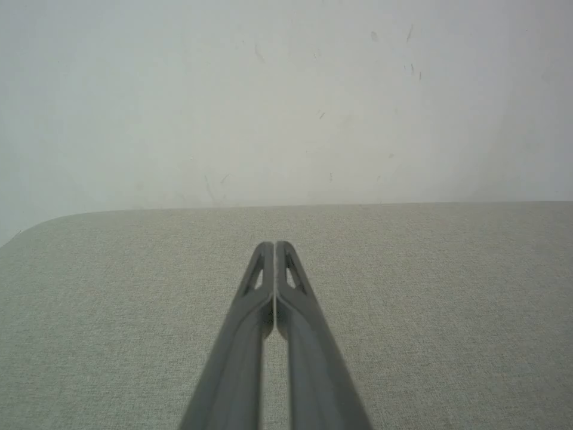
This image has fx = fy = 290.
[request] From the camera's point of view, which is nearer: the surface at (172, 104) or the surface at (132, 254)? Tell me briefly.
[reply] Looks like the surface at (132, 254).
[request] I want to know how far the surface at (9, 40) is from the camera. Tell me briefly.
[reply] 43.9 cm.
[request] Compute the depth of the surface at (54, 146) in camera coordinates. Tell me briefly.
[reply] 54.4 cm.
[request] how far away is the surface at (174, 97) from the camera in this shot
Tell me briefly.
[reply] Somewhere near 51.3 cm.
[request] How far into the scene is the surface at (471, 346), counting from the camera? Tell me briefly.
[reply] I'd say 23.7 cm.
